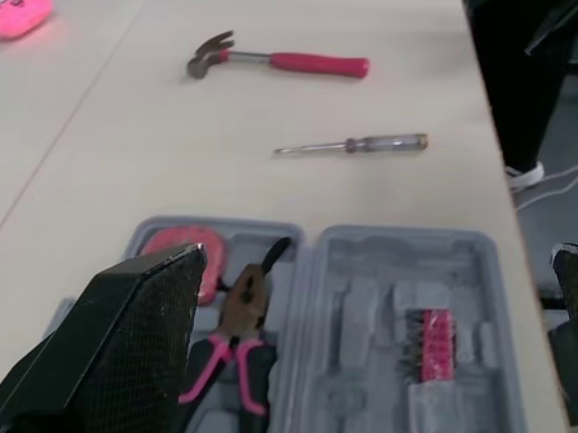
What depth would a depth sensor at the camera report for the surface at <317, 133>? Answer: 17.9 inches.
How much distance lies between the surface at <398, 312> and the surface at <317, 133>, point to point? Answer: 7.9 inches.
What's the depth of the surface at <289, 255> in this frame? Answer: 13.7 inches.
